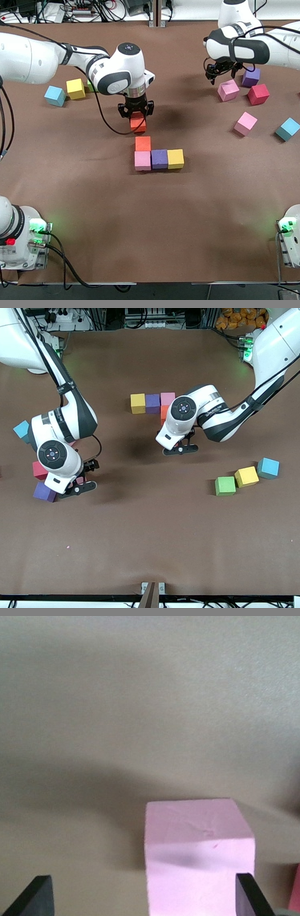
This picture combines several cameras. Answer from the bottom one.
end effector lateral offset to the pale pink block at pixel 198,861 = right: 1 inch
